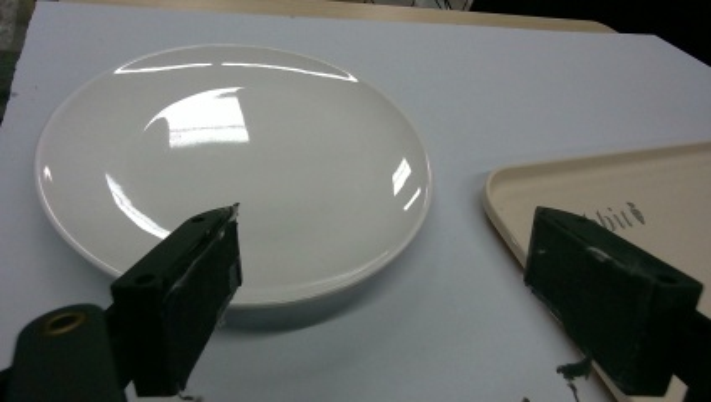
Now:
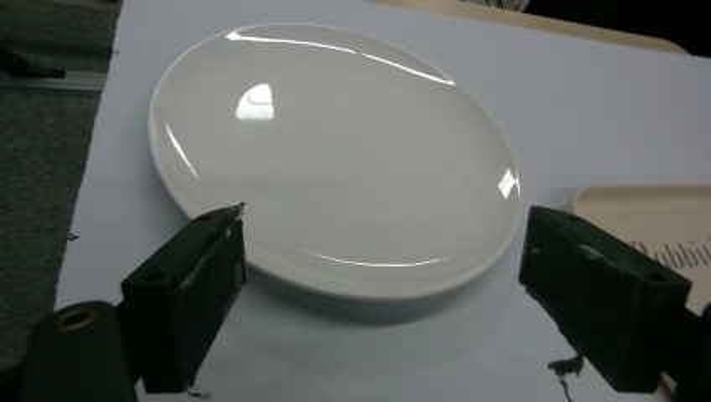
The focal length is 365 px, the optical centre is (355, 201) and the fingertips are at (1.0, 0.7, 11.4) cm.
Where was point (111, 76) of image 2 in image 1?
[7, 118]
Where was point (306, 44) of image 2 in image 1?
[209, 65]
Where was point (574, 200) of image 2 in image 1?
[488, 182]
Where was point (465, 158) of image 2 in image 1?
[378, 154]
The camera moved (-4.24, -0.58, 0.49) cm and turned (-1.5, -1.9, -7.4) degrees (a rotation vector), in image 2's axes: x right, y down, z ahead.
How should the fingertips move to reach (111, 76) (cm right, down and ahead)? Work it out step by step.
Same point in image 1: (7, 118)
Lens distortion: small
Without the rotation = (7, 118) rotated by (1.5, 1.9, 7.4) degrees = (41, 68)
Parallax in x = 41 - 111 = -70 px
Pixels from centre = 41 - 355 = -314 px
Depth = (focal length * move right - pixels from centre * move ahead) / parallax = (365 * (-4.24) - (-314) * 0.49) / (-70) = (-1547.6 - (-153.86)) / (-70) = -1393.74 / (-70) = 19.9 cm
Right of the camera = (x - centre x) * depth / focal length = (111 - 355) * 19.9 / 365 = -13.3 cm
Down from the camera = (y - centre y) * depth / focal length = (76 - 201) * 19.9 / 365 = -6.8 cm
Offset = (right, down, depth) - fingertips = (-13.3, -6.8, 19.9) - (1.0, 0.7, 11.4) = (-14.3, -7.5, 8.5) cm
Is that point where the fingertips would close? no
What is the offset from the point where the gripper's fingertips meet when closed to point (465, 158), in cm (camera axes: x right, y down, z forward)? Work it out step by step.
Same point in image 1: (378, 154)
Lens distortion: small
Without the rotation = (378, 154) rotated by (1.5, 1.9, 7.4) degrees = (397, 148)
Parallax in x = 397 - 465 = -68 px
Pixels from centre = 397 - 355 = 42 px
Depth = (focal length * move right - pixels from centre * move ahead) / parallax = (365 * (-4.24) - 42 * 0.49) / (-68) = (-1547.6 - 20.58) / (-68) = -1568.18 / (-68) = 23.1 cm
Right of the camera = (x - centre x) * depth / focal length = (465 - 355) * 23.1 / 365 = 7.0 cm
Down from the camera = (y - centre y) * depth / focal length = (158 - 201) * 23.1 / 365 = -2.7 cm
Offset = (right, down, depth) - fingertips = (7.0, -2.7, 23.1) - (1.0, 0.7, 11.4) = (6.0, -3.4, 11.7) cm
Is that point where the fingertips would close? no
